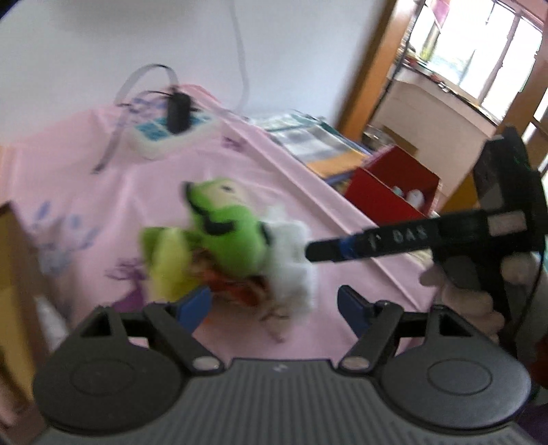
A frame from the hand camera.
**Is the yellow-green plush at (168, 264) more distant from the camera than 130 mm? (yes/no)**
Yes

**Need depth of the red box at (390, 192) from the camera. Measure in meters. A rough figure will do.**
0.50 m

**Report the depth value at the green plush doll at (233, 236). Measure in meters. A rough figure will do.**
0.24 m

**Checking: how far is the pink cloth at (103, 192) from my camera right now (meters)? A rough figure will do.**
0.32 m

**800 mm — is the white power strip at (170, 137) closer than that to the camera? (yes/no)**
Yes

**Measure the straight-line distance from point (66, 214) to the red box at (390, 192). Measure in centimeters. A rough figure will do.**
60 cm

